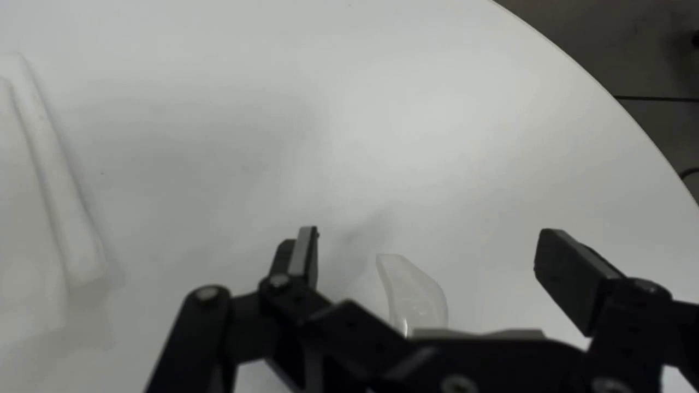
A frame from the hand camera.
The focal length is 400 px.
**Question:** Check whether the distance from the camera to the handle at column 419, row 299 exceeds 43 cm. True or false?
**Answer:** false

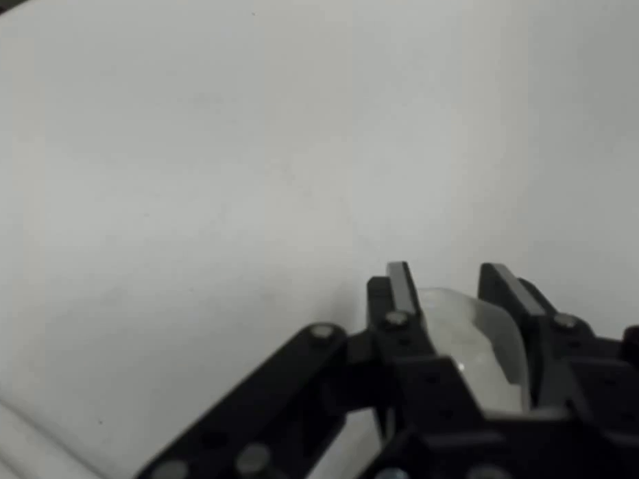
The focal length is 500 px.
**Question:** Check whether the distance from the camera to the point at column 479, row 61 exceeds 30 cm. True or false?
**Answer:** false

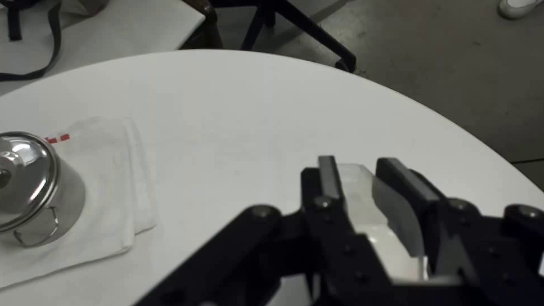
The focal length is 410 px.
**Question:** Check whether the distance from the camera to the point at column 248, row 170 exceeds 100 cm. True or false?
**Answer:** false

